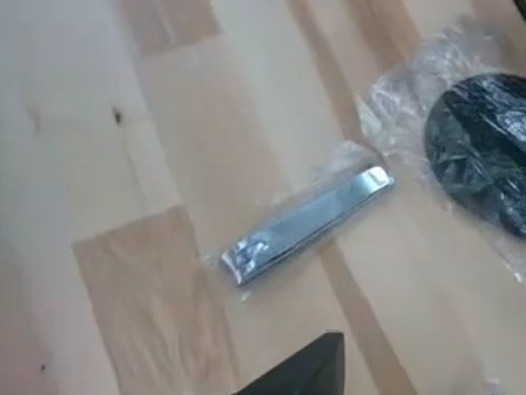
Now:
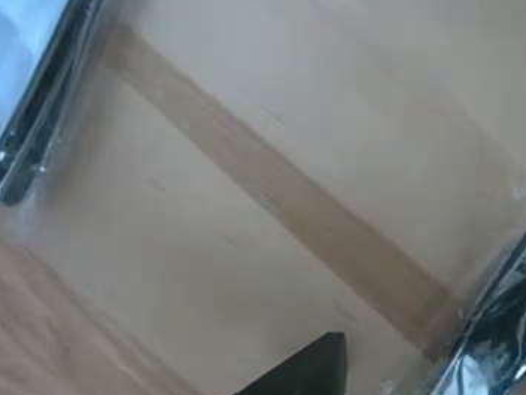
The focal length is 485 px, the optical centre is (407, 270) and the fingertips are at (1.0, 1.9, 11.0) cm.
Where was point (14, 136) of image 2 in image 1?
[267, 263]
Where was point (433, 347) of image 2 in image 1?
out of view
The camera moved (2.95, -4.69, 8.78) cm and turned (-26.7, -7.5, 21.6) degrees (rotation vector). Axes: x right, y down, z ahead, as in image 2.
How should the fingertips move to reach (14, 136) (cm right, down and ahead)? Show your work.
In image 1: (267, 263)
Lens distortion: small
Without the rotation = (267, 263) rotated by (26.7, 7.5, -21.6) degrees = (286, 74)
Parallax in x = 286 - 14 = 272 px
Pixels from centre = 286 - 407 = -121 px
Depth = (focal length * move right - pixels from centre * move ahead) / parallax = (485 * 2.95 - (-121) * 8.78) / 272 = (1430.75 - (-1062.38)) / 272 = 2493.13 / 272 = 9.2 cm
Right of the camera = (x - centre x) * depth / focal length = (14 - 407) * 9.2 / 485 = -7.5 cm
Down from the camera = (y - centre y) * depth / focal length = (136 - 270) * 9.2 / 485 = -2.5 cm
Offset = (right, down, depth) - fingertips = (-7.5, -2.5, 9.2) - (1.0, 1.9, 11.0) = (-8.5, -4.4, -1.8) cm
Between the fingers? no
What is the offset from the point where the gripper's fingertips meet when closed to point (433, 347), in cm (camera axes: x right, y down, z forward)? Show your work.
In image 1: out of view, so can't triangulate
Depth: about 11.0 cm
Right of the camera = (x - centre x) * depth / focal length = (433 - 407) * 11.0 / 485 = 0.6 cm
Down from the camera = (y - centre y) * depth / focal length = (347 - 270) * 11.0 / 485 = 1.7 cm
Offset = (right, down, depth) - fingertips = (0.6, 1.7, 11.0) - (1.0, 1.9, 11.0) = (-0.4, -0.2, 0.0) cm
Between the fingers? yes
